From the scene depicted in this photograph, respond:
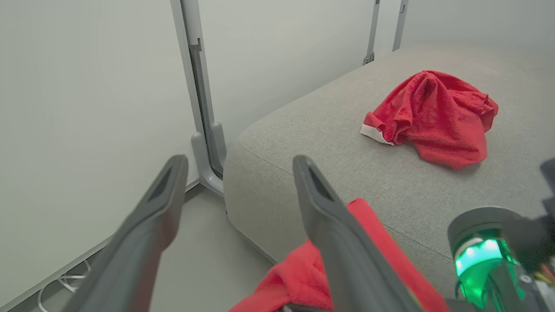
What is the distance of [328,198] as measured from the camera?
8.4 centimetres

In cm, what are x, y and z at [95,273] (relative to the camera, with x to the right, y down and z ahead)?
(-4.1, 2.7, 5.9)

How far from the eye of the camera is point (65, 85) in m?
0.500

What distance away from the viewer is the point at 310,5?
0.995 meters

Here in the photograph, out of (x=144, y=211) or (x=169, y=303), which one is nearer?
(x=144, y=211)

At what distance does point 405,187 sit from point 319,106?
11.27 inches

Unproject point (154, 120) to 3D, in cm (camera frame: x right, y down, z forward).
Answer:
(-31.7, -9.2, 68.2)

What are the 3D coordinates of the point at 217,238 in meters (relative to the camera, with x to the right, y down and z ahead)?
(-0.171, 0.237, 0.787)

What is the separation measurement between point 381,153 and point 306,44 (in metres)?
0.731

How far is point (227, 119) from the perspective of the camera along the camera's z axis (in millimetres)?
895

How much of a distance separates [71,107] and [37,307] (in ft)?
1.658

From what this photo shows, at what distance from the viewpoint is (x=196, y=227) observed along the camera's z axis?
2.681 feet

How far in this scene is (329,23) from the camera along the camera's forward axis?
3.725 feet

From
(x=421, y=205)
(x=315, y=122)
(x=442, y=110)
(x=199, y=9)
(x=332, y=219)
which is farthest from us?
(x=199, y=9)

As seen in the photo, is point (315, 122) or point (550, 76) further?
point (550, 76)

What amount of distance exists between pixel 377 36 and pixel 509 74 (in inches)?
32.20

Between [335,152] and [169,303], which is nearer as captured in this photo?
[335,152]

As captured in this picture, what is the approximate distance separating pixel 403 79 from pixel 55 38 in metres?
0.786

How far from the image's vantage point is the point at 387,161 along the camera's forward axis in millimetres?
464

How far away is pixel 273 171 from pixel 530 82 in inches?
28.43

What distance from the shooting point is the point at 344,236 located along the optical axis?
0.070m

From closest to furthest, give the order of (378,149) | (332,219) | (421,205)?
(332,219)
(421,205)
(378,149)

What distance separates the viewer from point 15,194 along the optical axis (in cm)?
49.3
